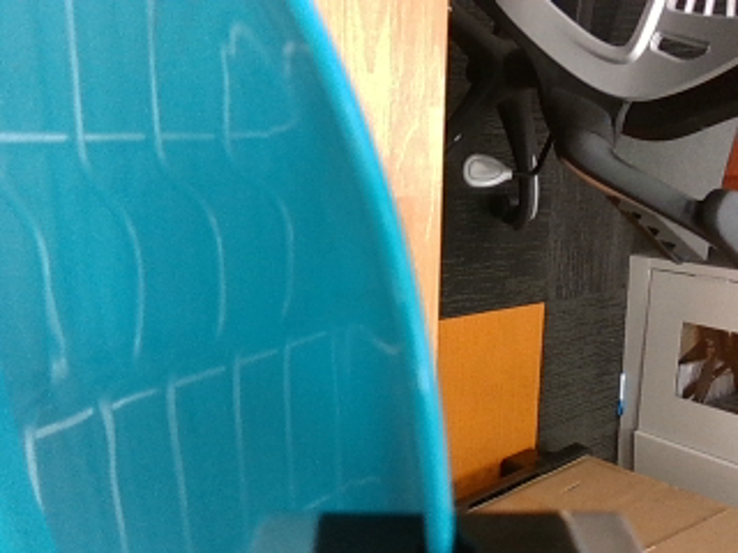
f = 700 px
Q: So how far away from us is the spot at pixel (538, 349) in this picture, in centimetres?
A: 159.9 centimetres from the camera.
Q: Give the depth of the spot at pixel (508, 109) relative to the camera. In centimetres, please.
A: Somewhere near 122.1 centimetres.
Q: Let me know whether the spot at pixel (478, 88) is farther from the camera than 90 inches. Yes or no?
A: no
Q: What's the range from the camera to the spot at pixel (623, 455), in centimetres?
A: It's 185.9 centimetres away.
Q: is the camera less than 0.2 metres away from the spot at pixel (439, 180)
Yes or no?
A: no
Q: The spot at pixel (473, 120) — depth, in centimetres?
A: Approximately 118.4 centimetres.
